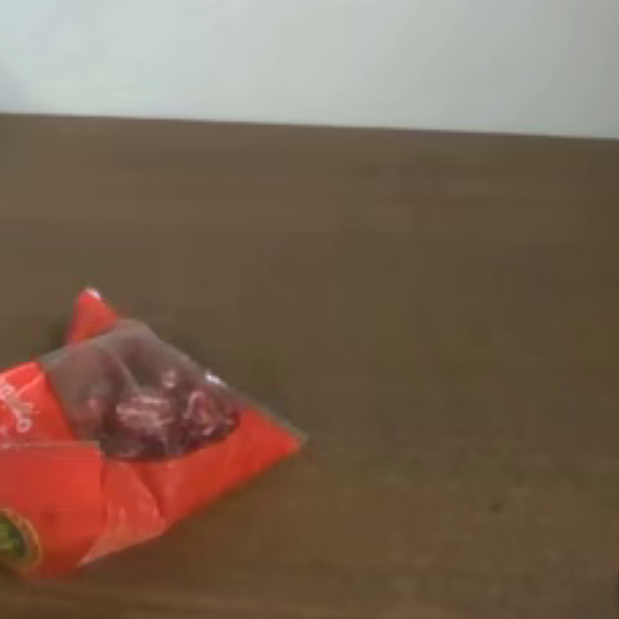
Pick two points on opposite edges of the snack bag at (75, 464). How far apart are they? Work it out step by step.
Physical size ≈ 7.4 cm
Endpoints: (38, 359), (106, 553)
Size in pixels = √((106 − 38)² + (553 − 359)²) = 206 px
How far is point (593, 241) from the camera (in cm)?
50.1
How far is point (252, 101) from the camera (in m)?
0.65
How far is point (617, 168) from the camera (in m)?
0.59
